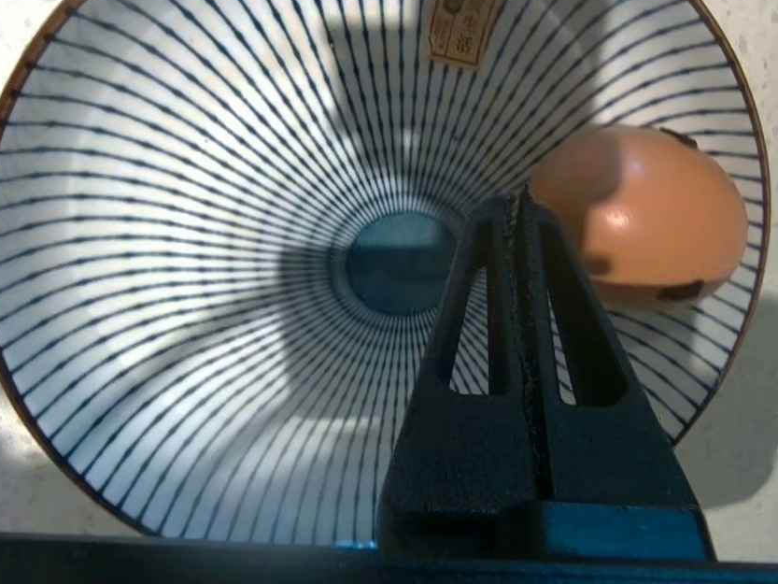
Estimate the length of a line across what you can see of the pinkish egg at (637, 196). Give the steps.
Physical span ~ 4.9 cm
Edges: (589, 130), (707, 292)
Apparent span = sqrt((707 - 589)**2 + (292 - 130)**2) = 200 px
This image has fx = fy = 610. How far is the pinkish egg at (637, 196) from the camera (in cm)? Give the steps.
Depth = focal length * physical span / apparent span = 610 * 4.9 / 200 = 14.9 cm
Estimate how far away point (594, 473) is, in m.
0.075
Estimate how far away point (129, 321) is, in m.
0.150
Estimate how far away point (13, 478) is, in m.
0.174
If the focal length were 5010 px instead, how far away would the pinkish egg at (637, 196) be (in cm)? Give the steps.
Depth = focal length * physical span / apparent span = 5010 * 4.9 / 200 = 122.7 cm
